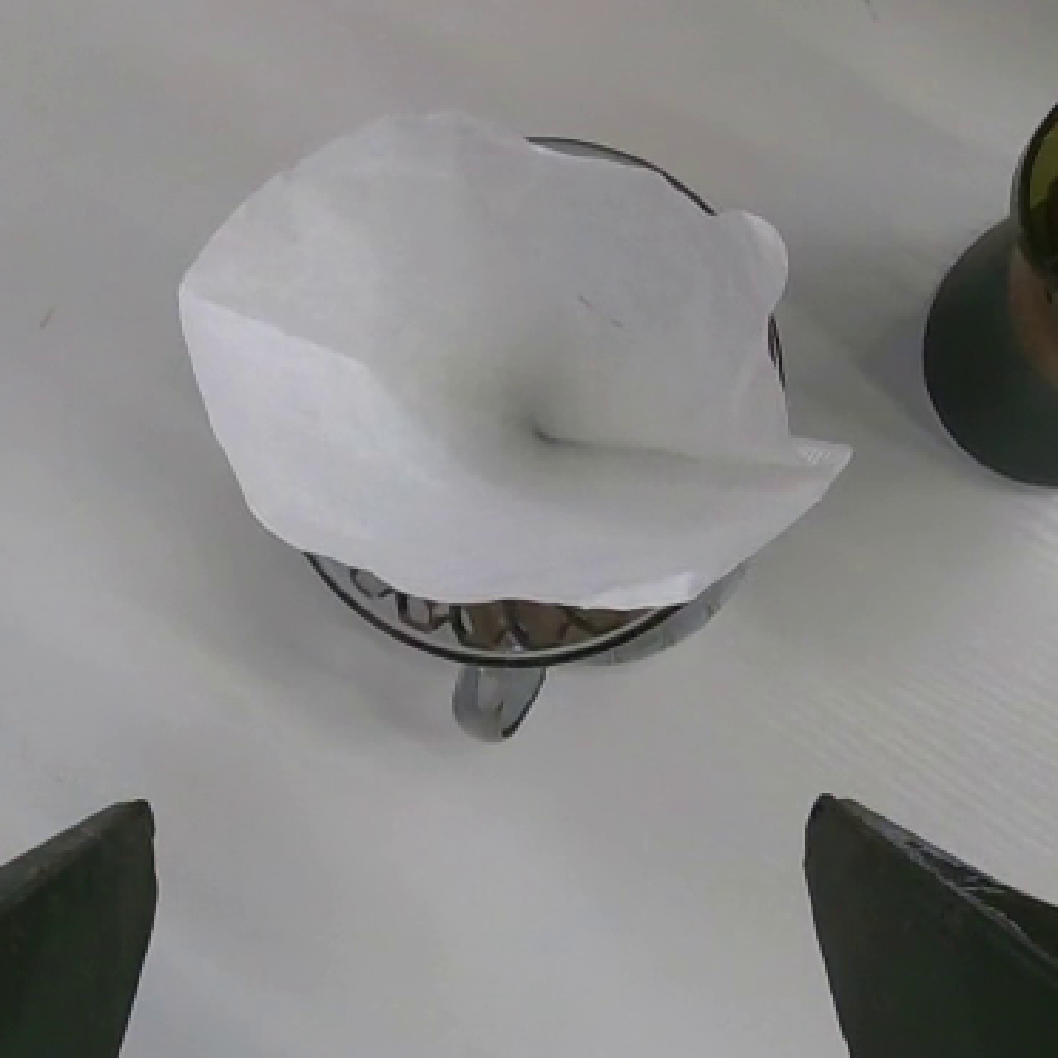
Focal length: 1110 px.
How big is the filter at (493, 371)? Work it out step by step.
Actual span ≈ 13.3 cm
Opposite edges: (182, 285), (840, 467)
Apparent span = √((840 − 182)² + (467 − 285)²) = 683 px
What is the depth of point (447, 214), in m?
0.219
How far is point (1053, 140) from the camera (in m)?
0.231
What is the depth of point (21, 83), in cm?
42.7
